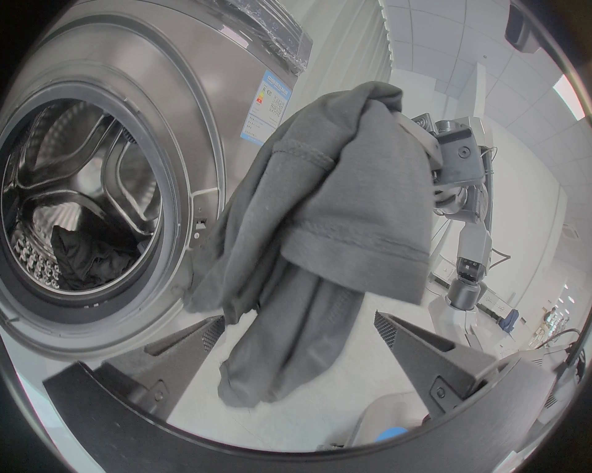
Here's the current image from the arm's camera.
<question>The grey garment at <344, 204> is less than 1.3 in from camera, true?</question>
<answer>No.</answer>
<question>Point <376, 149> — depth? Answer in inches.</question>
<answer>About 2.3 in.</answer>
<question>Give me the range from the camera to point <190, 244>. Answer in inches.</question>
<answer>About 8.8 in.</answer>
<question>how far away is point <396, 147> from the camera in this shot
Answer in inches.</question>
<answer>About 2.3 in.</answer>
<question>Which is closest to the camera between point <246, 128> and point <418, 181>?</question>
<answer>Point <418, 181>.</answer>
<question>Say the depth of point <207, 113>. Answer in inches.</question>
<answer>About 5.7 in.</answer>
<question>Is point <318, 248> less than 1.2 in from the camera?</question>
<answer>No.</answer>
